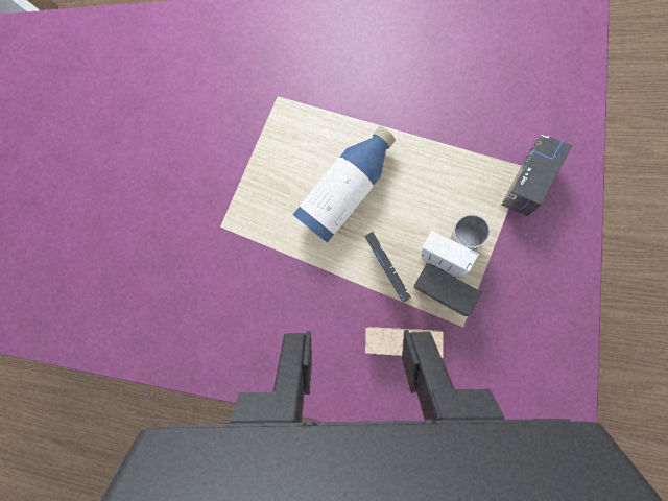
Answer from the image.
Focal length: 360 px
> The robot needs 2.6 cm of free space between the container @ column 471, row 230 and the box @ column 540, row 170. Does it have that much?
yes
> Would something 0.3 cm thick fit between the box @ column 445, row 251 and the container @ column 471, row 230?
yes
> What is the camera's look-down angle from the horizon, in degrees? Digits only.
74
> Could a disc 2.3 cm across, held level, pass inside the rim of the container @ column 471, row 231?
yes
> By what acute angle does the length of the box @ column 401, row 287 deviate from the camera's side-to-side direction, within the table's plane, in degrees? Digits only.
62
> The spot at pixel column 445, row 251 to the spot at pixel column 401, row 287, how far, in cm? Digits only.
7.2
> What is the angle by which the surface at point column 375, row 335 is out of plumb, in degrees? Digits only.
90
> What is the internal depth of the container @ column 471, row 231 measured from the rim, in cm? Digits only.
5.2
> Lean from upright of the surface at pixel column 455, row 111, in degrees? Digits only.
90
